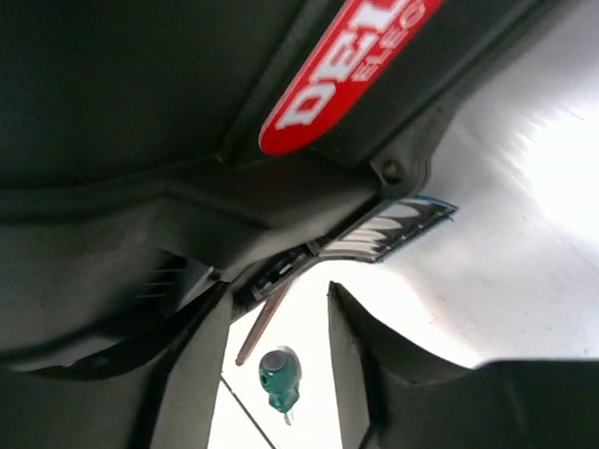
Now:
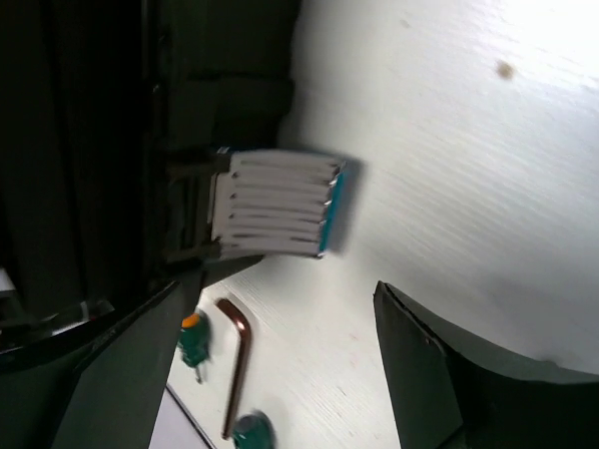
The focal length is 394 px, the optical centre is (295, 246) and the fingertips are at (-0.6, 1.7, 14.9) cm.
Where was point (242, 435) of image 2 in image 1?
[271, 372]
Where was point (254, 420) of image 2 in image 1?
[285, 357]
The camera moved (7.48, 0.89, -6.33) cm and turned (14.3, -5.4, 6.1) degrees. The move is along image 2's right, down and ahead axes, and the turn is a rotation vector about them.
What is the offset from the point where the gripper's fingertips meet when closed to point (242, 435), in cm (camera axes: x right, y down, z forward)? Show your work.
Match in image 1: (271, 372)
Lens distortion: small
With the camera's turn undone = (271, 372) rotated by (-14.3, 5.4, -6.1) degrees = (329, 493)
Parallax in x = 329 - 242 = 87 px
Pixels from centre = 329 - 295 = 34 px
Depth = (focal length * move right - pixels from centre * move ahead) / parallax = (394 * 7.48 - 34 * (-6.33)) / 87 = (2947.12 - (-215.22)) / 87 = 3162.34 / 87 = 36.3 cm
Right of the camera: about -4.9 cm
Down from the camera: about 17.6 cm
Offset = (right, down, depth) - fingertips = (-4.9, 17.6, 36.3) - (-0.6, 1.7, 14.9) = (-4.3, 15.9, 21.4) cm
Is that point where the fingertips would close? no
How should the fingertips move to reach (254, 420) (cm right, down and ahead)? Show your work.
Match in image 1: (285, 357)
Lens distortion: small
With the camera's turn undone = (285, 357) rotated by (-14.3, 5.4, -6.1) degrees = (342, 473)
Parallax in x = 342 - 254 = 88 px
Pixels from centre = 342 - 295 = 47 px
Depth = (focal length * move right - pixels from centre * move ahead) / parallax = (394 * 7.48 - 47 * (-6.33)) / 88 = (2947.12 - (-297.51)) / 88 = 3244.63 / 88 = 36.9 cm
Right of the camera = (x - centre x) * depth / focal length = (254 - 295) * 36.9 / 394 = -3.8 cm
Down from the camera = (y - centre y) * depth / focal length = (420 - 246) * 36.9 / 394 = 16.3 cm
Offset = (right, down, depth) - fingertips = (-3.8, 16.3, 36.9) - (-0.6, 1.7, 14.9) = (-3.2, 14.6, 22.0) cm
Is that point where the fingertips would close? no
